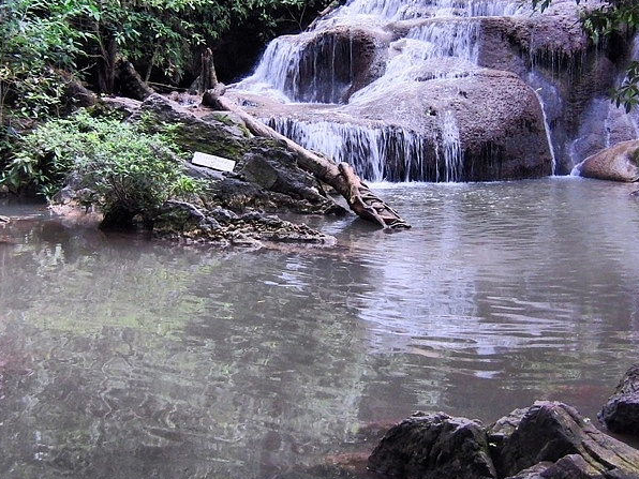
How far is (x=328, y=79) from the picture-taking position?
17049 mm

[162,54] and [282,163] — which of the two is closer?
[282,163]

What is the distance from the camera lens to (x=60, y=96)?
1209 cm

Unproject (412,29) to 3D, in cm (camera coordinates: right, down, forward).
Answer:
(186, -422, 1685)

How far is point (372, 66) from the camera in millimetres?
16586

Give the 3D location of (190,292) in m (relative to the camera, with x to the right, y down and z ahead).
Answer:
(-0.97, 0.38, 6.49)

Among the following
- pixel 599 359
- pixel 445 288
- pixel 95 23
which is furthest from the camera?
pixel 95 23

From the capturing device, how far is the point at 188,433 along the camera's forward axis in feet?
12.6

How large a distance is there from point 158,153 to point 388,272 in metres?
3.19

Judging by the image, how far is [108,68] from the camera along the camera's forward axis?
14.0 m

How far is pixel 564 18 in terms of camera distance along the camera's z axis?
53.7ft

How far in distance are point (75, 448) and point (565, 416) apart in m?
1.99

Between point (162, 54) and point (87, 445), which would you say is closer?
point (87, 445)

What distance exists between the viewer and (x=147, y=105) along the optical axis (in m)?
11.4

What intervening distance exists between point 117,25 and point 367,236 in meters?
7.04

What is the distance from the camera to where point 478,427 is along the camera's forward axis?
11.5 ft

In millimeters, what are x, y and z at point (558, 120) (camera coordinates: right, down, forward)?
(4474, -2249, 16007)

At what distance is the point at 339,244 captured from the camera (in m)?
8.54

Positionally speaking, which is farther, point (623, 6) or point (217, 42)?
point (217, 42)

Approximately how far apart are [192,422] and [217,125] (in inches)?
277

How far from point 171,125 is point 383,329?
5.44 m

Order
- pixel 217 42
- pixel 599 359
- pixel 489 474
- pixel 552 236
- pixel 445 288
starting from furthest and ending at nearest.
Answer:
pixel 217 42 > pixel 552 236 > pixel 445 288 > pixel 599 359 > pixel 489 474

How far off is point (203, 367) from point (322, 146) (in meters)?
8.83
